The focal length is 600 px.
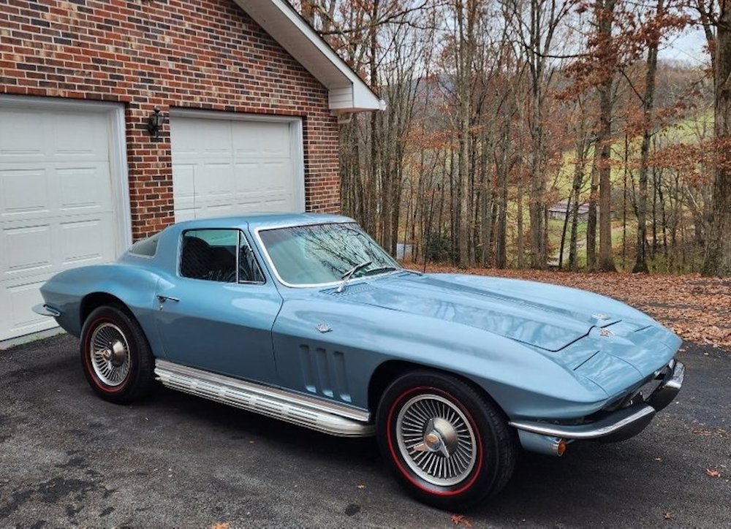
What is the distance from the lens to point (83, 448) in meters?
3.96

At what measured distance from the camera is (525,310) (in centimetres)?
363

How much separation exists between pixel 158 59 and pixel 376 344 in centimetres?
642

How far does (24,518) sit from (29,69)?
5327mm

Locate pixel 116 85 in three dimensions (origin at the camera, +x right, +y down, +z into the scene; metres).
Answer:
(-3.11, -2.24, 7.55)

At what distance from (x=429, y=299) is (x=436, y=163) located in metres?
28.9

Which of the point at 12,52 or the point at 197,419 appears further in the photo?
the point at 12,52

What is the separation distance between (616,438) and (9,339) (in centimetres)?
653

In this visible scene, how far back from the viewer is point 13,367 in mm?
5848

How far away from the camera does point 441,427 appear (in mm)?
3078

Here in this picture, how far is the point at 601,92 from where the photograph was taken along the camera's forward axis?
19625 mm

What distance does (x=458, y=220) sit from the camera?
30938 mm

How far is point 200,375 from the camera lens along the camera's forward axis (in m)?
4.21

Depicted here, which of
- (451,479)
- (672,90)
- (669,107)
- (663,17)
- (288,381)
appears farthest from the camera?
(672,90)

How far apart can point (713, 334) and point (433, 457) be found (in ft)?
16.6

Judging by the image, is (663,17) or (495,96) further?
(495,96)

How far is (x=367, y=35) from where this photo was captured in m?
19.7

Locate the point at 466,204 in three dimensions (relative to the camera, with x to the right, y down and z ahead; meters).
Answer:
(3.77, -2.22, 22.50)

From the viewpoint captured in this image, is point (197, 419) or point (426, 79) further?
point (426, 79)

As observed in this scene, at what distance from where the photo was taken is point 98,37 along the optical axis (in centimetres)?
736

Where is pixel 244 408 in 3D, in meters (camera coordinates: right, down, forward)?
(-0.78, 0.94, 3.92)

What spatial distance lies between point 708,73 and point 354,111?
952 centimetres

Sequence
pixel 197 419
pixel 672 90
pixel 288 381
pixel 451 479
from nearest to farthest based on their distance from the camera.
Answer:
pixel 451 479, pixel 288 381, pixel 197 419, pixel 672 90
